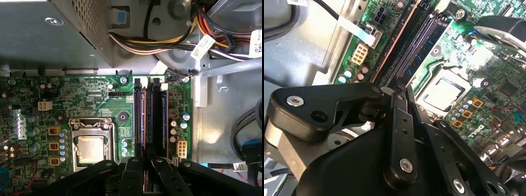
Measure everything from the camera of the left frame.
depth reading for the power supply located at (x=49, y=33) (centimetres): 7
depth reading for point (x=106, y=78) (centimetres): 19
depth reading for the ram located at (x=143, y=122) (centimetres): 16
